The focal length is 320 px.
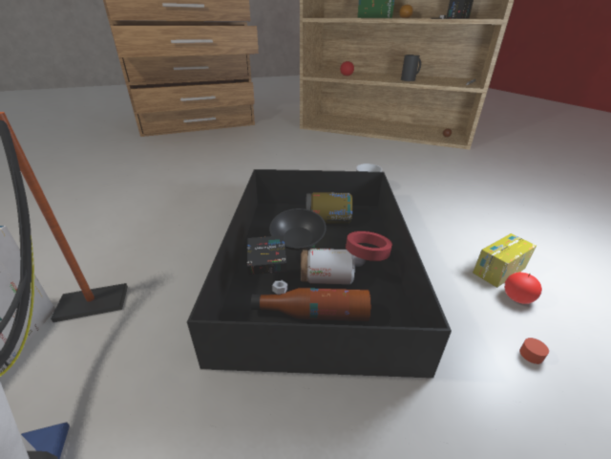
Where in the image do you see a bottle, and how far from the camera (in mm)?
(318, 304), 611 mm

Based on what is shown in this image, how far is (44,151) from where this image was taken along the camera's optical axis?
145.2cm

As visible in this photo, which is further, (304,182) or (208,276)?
(304,182)

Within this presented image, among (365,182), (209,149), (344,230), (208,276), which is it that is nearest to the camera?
(208,276)

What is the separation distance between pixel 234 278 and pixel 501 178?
1091 mm

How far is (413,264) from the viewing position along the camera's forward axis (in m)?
0.66

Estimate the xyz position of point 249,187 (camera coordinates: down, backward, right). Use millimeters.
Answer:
(-118, -915, -159)

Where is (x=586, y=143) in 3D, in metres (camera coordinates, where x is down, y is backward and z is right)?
(-0.425, -1.597, 1.397)

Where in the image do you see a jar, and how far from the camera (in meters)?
[326, 266], 0.687 meters

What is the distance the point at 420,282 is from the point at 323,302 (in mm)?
189

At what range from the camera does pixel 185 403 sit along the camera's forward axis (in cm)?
50.7

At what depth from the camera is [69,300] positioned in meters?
0.67

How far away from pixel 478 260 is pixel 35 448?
86.2 centimetres

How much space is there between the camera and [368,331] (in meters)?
0.49

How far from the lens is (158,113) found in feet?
5.28

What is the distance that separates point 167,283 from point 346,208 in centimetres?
49.0

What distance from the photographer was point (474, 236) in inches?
35.57

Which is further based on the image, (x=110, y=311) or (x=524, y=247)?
(x=524, y=247)

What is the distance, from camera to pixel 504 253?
2.360 ft

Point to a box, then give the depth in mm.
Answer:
[503, 259], 702 mm
